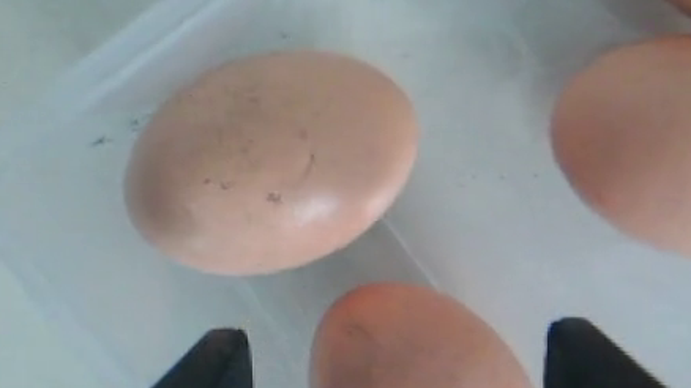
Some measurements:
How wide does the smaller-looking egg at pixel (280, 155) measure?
About 5.6 cm across.
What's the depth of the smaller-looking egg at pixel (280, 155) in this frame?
Roughly 13.7 cm.
